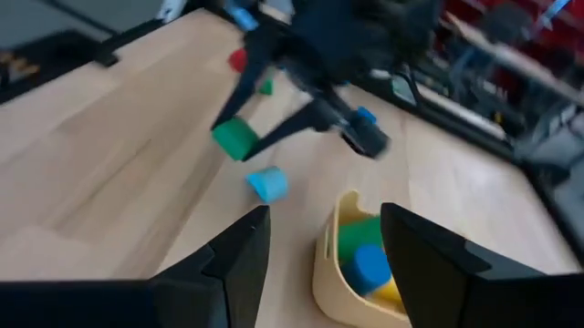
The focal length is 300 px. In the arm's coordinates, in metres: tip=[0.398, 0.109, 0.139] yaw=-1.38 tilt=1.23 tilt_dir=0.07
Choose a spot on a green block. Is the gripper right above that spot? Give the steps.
Green block: pixel (234, 135)
Going straight down, the gripper lands: below the image
Offset right in the image ≈ -0.037 m
Offset up in the image ≈ 0.122 m
Image right, in the arm's axes = (cos(yaw), sin(yaw)) = (cos(-1.38), sin(-1.38)) = (0.190, -0.982)
Image up, in the arm's axes = (-sin(yaw), cos(yaw)) = (0.982, 0.190)
Move = offset right · image right + offset up · image up = -0.037 · (0.190, -0.982) + 0.122 · (0.982, 0.190) = (0.113, 0.060) m
Target = tip + move = (0.398, 0.109) + (0.113, 0.060) = (0.511, 0.169) m
Length of the move = √(0.113² + 0.060²) = 0.128 m
Lined up (within 0.02 m)? 0.128 ≥ 0.02, so no
